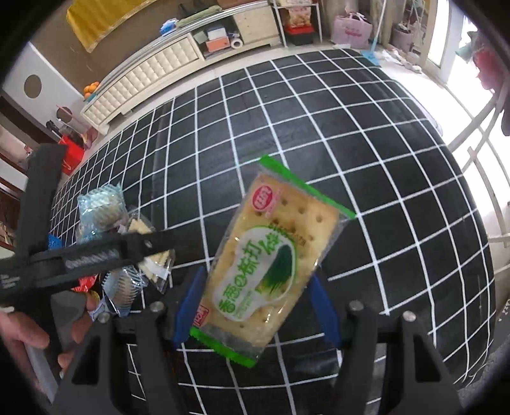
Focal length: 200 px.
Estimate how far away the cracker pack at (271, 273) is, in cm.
12.0
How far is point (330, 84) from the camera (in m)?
0.251
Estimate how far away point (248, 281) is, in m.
0.111
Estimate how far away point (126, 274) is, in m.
0.193
